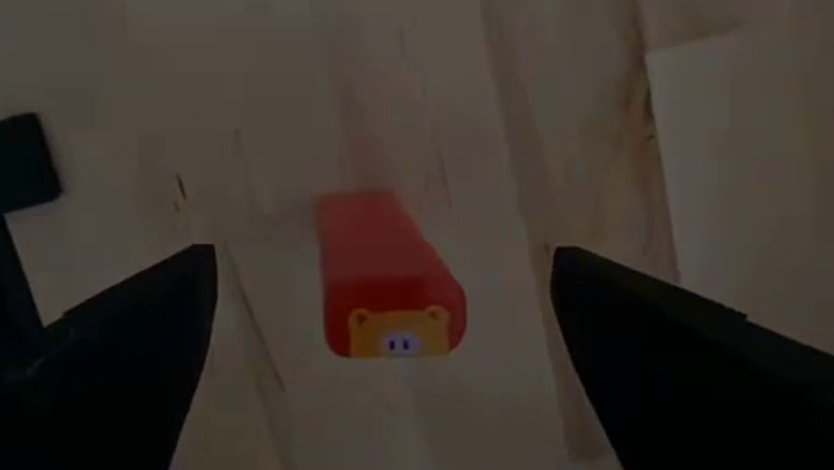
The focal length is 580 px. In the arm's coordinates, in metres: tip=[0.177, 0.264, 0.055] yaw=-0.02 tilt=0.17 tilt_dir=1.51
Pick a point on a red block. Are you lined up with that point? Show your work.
Red block: pixel (381, 276)
Going straight down, the gripper lands at: (390, 263)
Offset right in the image ≈ -0.002 m
Offset up in the image ≈ -0.001 m
Image right, in the arm's axes = (cos(yaw), sin(yaw)) = (cos(-0.02), sin(-0.02)) = (1.000, -0.020)
Image up, in the arm's axes = (-sin(yaw), cos(yaw)) = (0.020, 1.000)
Move = offset right × image right + offset up × image up = -0.002 × (1.000, -0.020) + (-0.001) × (0.020, 1.000) = (-0.002, -0.001) m
Target = tip + move = (0.177, 0.264) + (-0.002, -0.001) = (0.175, 0.263) m
Length of the move = √((-0.002)² + (-0.001)²) = 0.002 m
Lined up (within 0.02 m)? 0.002 < 0.02, so yes
